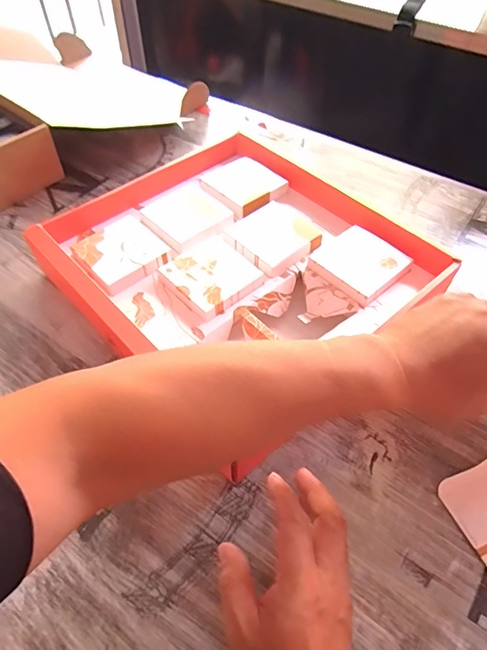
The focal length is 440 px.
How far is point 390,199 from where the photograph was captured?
26.44 inches

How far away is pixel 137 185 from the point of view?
591mm

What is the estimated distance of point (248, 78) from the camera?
1.990 meters

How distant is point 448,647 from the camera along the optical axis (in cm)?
32.7

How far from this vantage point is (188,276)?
498mm

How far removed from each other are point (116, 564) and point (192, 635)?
0.273 ft

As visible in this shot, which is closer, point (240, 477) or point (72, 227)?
point (240, 477)

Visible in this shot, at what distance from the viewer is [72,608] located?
1.124 ft

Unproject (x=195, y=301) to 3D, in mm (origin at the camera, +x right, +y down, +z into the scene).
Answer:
(-51, -25, 473)

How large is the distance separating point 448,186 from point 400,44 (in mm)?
1273

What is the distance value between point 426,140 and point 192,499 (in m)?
1.735

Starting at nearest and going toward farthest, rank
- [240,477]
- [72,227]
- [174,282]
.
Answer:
[240,477] → [174,282] → [72,227]

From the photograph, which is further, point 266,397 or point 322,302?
point 322,302

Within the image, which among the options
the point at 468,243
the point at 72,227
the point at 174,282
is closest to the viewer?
the point at 174,282

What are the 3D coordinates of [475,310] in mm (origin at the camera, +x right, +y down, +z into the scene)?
(171, -10, 327)

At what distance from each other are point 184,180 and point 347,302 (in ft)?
0.962

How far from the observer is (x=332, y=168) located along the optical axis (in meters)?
0.730

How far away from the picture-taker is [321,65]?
183.0cm

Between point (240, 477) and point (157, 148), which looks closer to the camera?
point (240, 477)

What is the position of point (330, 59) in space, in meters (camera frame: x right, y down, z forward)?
(0.343, -1.042, 1.787)

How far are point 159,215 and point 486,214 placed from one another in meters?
0.464

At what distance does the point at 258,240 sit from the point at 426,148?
1477 millimetres

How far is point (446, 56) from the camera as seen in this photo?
155.7cm
